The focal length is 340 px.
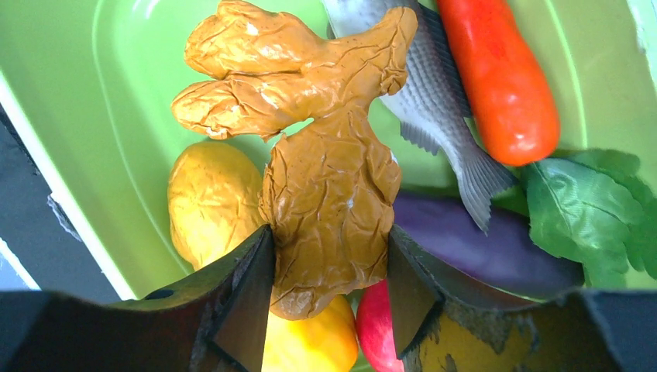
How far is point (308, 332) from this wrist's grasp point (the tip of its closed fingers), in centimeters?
7.6

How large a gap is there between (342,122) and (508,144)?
0.389 feet

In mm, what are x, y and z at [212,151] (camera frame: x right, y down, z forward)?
(-71, -23, 200)

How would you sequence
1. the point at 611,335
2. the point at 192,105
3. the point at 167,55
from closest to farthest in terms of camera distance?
the point at 611,335 → the point at 192,105 → the point at 167,55

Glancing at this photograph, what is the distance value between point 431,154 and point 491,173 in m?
0.040

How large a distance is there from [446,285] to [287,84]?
91mm

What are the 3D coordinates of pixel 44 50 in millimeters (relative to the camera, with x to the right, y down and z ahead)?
(-155, -75, 179)

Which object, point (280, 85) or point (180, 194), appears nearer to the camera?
point (280, 85)

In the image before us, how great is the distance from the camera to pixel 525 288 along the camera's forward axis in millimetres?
204

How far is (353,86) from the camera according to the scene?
0.417ft

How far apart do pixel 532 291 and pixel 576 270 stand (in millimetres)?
28

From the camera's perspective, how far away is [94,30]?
210 millimetres

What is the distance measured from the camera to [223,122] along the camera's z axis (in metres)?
0.130

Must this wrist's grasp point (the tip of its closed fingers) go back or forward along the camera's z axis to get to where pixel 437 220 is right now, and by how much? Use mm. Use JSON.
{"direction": "forward", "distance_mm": 53}

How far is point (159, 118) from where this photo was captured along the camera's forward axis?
236 mm

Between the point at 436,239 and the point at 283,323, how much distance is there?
102 mm

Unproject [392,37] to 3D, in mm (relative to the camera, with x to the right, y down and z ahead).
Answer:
(23, -58, 126)

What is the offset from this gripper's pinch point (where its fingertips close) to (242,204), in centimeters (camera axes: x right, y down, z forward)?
(-5.1, -1.0, 4.3)

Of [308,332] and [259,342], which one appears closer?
[259,342]

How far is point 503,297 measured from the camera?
2.71 inches

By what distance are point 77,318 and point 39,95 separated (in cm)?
19.0

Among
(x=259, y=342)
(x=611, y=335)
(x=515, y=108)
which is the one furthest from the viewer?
(x=515, y=108)

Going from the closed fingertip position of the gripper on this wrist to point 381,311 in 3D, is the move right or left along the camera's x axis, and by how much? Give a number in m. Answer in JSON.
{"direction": "right", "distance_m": 0.030}

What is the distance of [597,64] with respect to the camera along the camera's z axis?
0.169 meters

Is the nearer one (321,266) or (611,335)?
(611,335)

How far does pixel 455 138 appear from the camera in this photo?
201 millimetres

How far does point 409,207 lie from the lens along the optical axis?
0.673ft
